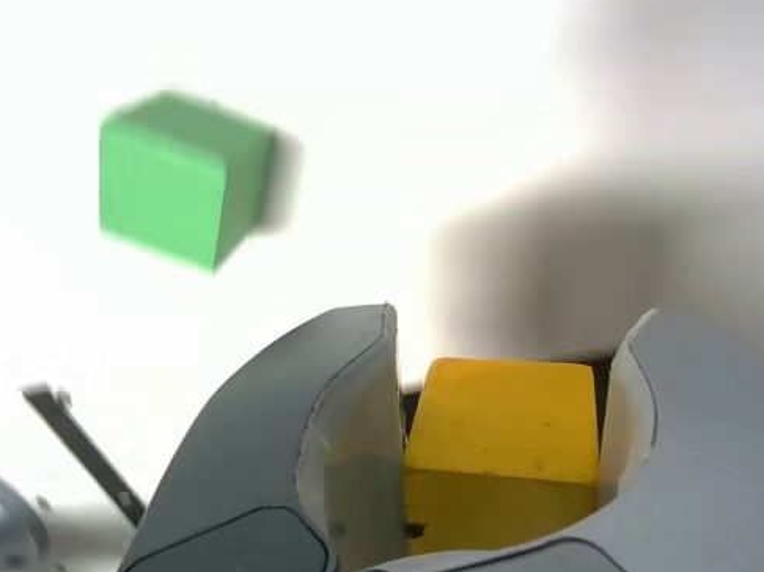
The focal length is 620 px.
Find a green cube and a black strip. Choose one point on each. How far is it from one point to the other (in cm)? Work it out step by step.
Green cube: pixel (184, 165), depth ≈ 17.9 cm
Black strip: pixel (41, 396), depth ≈ 31.4 cm
Gap in the image plane ≈ 14.1 cm
Depth gap = 31.4 − 17.9 = 13.5 cm
Straight-line distance = √(gap in the image plane² + depth gap²) = √(14.1² + 13.5²) = 19.5 cm
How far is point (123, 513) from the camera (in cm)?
36.0
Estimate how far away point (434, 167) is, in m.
0.206
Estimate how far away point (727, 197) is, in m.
0.193
